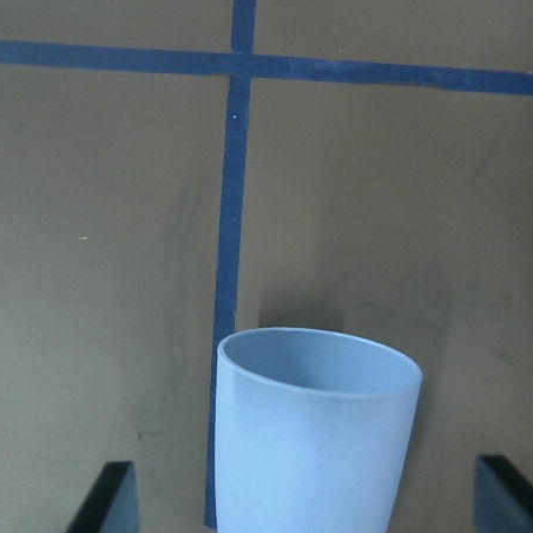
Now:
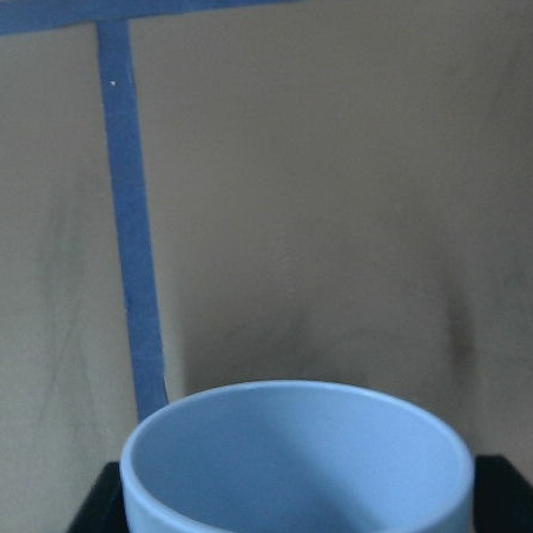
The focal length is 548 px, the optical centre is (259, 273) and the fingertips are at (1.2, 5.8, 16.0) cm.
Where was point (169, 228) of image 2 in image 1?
[255, 218]
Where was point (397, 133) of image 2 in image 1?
[412, 180]
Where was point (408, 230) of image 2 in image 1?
[410, 244]
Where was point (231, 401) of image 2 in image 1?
[280, 336]
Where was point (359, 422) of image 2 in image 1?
[359, 359]
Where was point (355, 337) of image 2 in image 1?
[363, 307]
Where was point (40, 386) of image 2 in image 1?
[152, 308]
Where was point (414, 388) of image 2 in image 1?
[395, 345]
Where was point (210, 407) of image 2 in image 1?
[263, 337]
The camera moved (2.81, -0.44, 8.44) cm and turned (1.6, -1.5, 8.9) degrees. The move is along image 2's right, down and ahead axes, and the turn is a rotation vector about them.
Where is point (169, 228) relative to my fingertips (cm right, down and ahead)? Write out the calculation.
Match in image 1: (255, 218)
Lens distortion: small
Corrected for the turn = (255, 218) rotated by (-1.6, 1.5, -8.9) degrees = (262, 234)
Disparity in x = 262 − 169 = 93 px
Pixels from centre = 262 − 259 = 3 px
Depth = (focal length × move right − pixels from centre × move ahead) / disparity = (548 × 2.81 − 3 × 8.44) / 93 = (1539.88 − 25.32) / 93 = 1514.56 / 93 = 16.3 cm
Right of the camera = (x − centre x) × depth / focal length = (169 − 259) × 16.3 / 548 = -2.7 cm
Down from the camera = (y − centre y) × depth / focal length = (228 − 273) × 16.3 / 548 = -1.3 cm
From the fingertips = (right, down, depth) − fingertips = (-2.7, -1.3, 16.3) − (1.2, 5.8, 16.0) = (-3.9, -7.1, 0.3) cm
Between the fingers? no
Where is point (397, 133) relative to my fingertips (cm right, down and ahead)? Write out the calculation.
Match in image 1: (412, 180)
Lens distortion: small
Corrected for the turn = (412, 180) rotated by (-1.6, 1.5, -8.9) degrees = (412, 171)
Disparity in y = 171 − 133 = 38 px
Pixels from centre = 171 − 273 = -102 px
Depth = (focal length × move down − pixels from centre × move ahead) / disparity = (548 × (-0.44) − (-102) × 8.44) / 38 = (-241.12 − (-860.88)) / 38 = 619.76 / 38 = 16.3 cm
Right of the camera = (x − centre x) × depth / focal length = (397 − 259) × 16.3 / 548 = 4.1 cm
Down from the camera = (y − centre y) × depth / focal length = (133 − 273) × 16.3 / 548 = -4.2 cm
From the fingertips = (right, down, depth) − fingertips = (4.1, -4.2, 16.3) − (1.2, 5.8, 16.0) = (2.9, -10.0, 0.3) cm
Between the fingers? no
